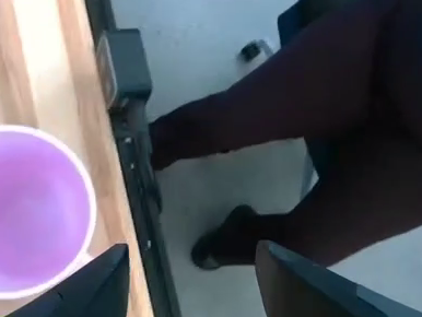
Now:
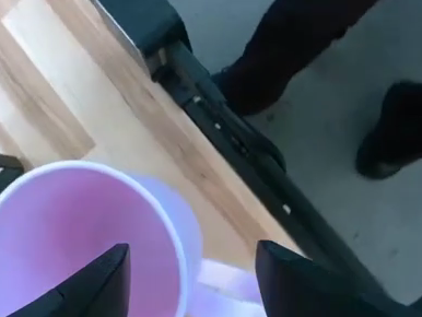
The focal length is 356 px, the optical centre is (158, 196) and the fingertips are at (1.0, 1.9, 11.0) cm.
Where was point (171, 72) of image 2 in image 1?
[122, 113]
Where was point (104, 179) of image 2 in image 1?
[58, 159]
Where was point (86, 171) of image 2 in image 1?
[50, 145]
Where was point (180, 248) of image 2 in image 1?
[87, 240]
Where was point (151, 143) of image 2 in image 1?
[81, 151]
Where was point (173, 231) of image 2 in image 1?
[91, 225]
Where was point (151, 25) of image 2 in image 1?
[133, 81]
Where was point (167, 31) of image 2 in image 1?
[140, 90]
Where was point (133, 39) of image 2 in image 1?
[118, 83]
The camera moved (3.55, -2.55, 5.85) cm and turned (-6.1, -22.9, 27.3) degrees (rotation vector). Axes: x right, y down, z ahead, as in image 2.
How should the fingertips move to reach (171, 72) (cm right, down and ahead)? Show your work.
In image 1: (122, 113)
Lens distortion: small
With the camera's turn undone = (122, 113) rotated by (6.1, 22.9, -27.3) degrees = (217, 64)
Disparity in x = 217 − 171 = 46 px
Pixels from centre = 217 − 158 = 59 px
Depth = (focal length × move right − pixels from centre × move ahead) ÷ disparity = (356 × 3.55 − 59 × 5.85) ÷ 46 = (1263.8 − 345.15) ÷ 46 = 918.65 ÷ 46 = 20.0 cm
Right of the camera = (x − centre x) × depth ÷ focal length = (171 − 158) × 20.0 ÷ 356 = 0.7 cm
Down from the camera = (y − centre y) × depth ÷ focal length = (72 − 196) × 20.0 ÷ 356 = -7.0 cm
Offset = (right, down, depth) − fingertips = (0.7, -7.0, 20.0) − (1.0, 1.9, 11.0) = (-0.3, -8.9, 9.0) cm
Would closing now pinch that exact spot? no
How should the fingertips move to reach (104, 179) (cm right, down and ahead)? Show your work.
In image 1: (58, 159)
Lens distortion: small
With the camera's turn undone = (58, 159) rotated by (6.1, 22.9, -27.3) degrees = (183, 139)
Disparity in x = 183 − 104 = 79 px
Pixels from centre = 183 − 158 = 25 px
Depth = (focal length × move right − pixels from centre × move ahead) ÷ disparity = (356 × 3.55 − 25 × 5.85) ÷ 79 = (1263.8 − 146.25) ÷ 79 = 1117.55 ÷ 79 = 14.1 cm
Right of the camera = (x − centre x) × depth ÷ focal length = (104 − 158) × 14.1 ÷ 356 = -2.1 cm
Down from the camera = (y − centre y) × depth ÷ focal length = (179 − 196) × 14.1 ÷ 356 = -0.7 cm
Offset = (right, down, depth) − fingertips = (-2.1, -0.7, 14.1) − (1.0, 1.9, 11.0) = (-3.1, -2.6, 3.1) cm
Would closing now pinch that exact spot? no
